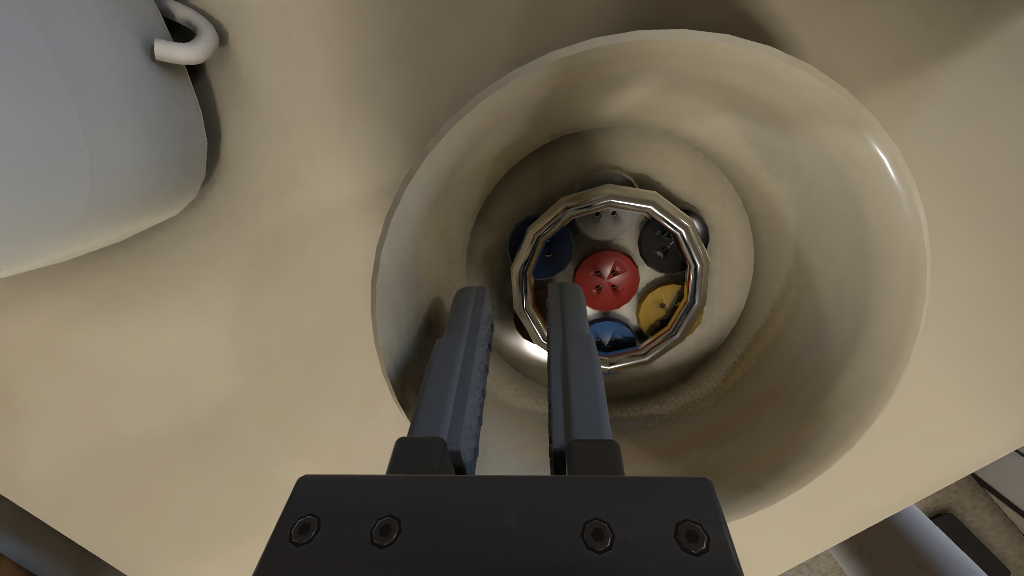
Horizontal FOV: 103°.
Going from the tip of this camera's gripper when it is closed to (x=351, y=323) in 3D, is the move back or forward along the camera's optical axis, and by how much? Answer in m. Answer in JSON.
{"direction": "forward", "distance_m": 0.042}

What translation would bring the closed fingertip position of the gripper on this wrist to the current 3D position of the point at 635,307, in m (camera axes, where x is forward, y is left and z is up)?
(0.026, -0.045, -0.002)

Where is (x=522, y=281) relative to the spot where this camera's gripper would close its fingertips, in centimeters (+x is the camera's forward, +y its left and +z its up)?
(1.3, -0.1, 0.7)

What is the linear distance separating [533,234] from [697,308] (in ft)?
0.204

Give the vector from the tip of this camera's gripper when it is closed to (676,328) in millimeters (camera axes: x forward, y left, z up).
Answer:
(14, -56, -9)

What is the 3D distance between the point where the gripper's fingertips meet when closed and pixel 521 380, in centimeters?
4.9

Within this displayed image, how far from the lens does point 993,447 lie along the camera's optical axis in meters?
0.167

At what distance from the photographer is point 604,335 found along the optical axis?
0.157 meters

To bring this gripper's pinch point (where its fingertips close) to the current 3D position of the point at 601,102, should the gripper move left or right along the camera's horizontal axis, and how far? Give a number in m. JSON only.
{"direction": "right", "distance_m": 0.022}

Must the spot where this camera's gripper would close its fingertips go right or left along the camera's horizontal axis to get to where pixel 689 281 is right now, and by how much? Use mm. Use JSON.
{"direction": "right", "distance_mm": 58}

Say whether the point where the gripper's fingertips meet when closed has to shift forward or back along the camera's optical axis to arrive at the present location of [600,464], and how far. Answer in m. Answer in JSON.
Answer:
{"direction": "back", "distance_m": 0.055}

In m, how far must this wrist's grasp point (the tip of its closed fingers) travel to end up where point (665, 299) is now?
0.058

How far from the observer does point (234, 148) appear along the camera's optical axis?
0.502 feet

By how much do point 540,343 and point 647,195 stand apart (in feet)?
0.207

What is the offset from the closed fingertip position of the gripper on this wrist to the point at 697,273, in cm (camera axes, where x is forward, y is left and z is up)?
(0.7, -6.0, 1.0)

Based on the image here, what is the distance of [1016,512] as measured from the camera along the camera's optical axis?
0.963m

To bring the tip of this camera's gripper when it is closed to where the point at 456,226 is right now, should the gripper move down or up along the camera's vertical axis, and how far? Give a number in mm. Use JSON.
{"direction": "up", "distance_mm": 25}

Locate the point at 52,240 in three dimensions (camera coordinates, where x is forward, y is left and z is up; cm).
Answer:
(11.4, 12.8, 1.3)

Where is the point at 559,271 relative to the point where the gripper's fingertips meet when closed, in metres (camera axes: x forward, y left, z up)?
(0.019, -0.015, 0.011)

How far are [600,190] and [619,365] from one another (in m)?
0.064
